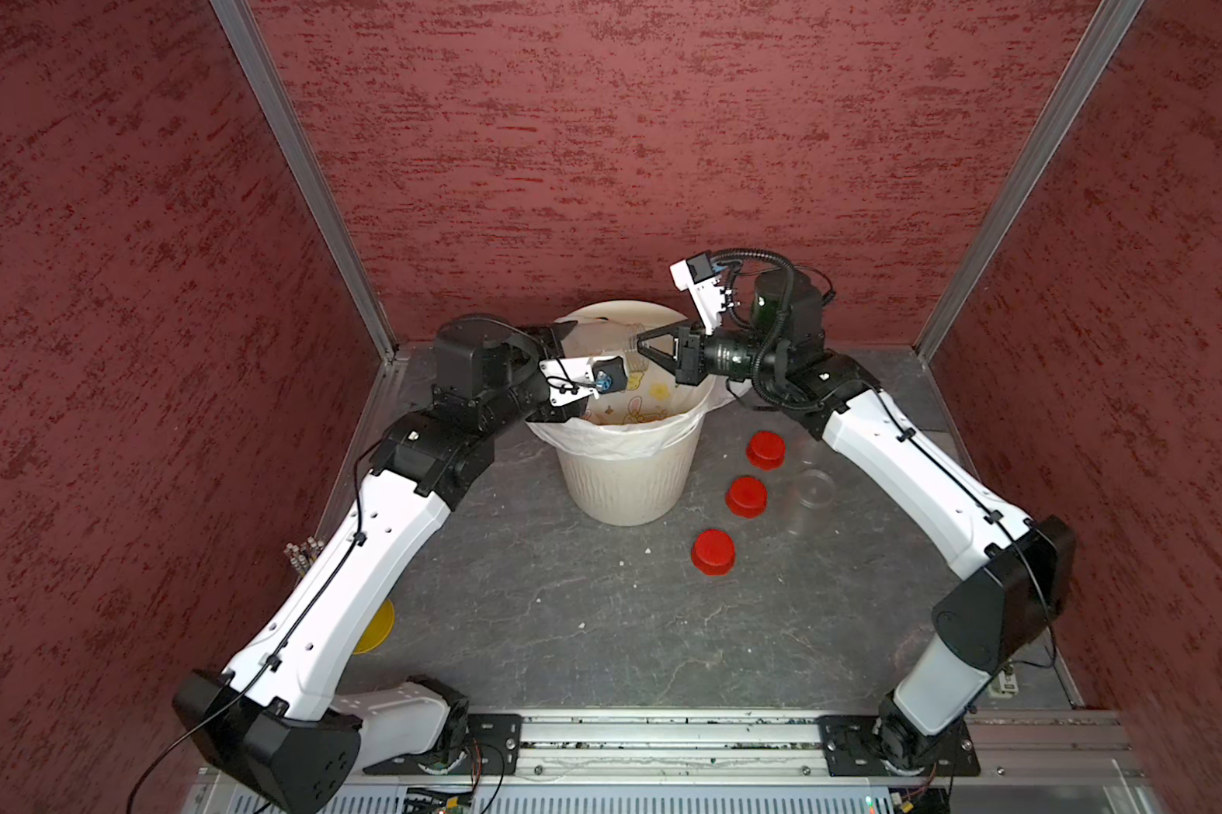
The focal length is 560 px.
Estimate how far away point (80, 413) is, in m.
0.573
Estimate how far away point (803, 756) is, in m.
0.756
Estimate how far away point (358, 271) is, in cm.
109.9
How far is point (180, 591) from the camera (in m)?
0.697
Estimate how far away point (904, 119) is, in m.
0.886
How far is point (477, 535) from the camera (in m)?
0.960
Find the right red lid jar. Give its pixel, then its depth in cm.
(792, 497), 100.7 cm
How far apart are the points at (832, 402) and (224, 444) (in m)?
0.793
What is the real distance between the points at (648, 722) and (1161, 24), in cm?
114.6
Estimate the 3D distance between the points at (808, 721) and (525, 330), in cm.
66.6
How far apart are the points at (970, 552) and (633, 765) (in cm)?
53.5
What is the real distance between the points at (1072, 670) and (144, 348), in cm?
133.9
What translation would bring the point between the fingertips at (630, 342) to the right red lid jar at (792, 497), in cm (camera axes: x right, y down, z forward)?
28.9, 24.6, 30.2
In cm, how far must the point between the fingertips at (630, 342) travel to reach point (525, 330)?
14.1
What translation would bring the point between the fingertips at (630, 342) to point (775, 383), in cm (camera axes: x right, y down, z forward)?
15.2, 5.5, -11.6
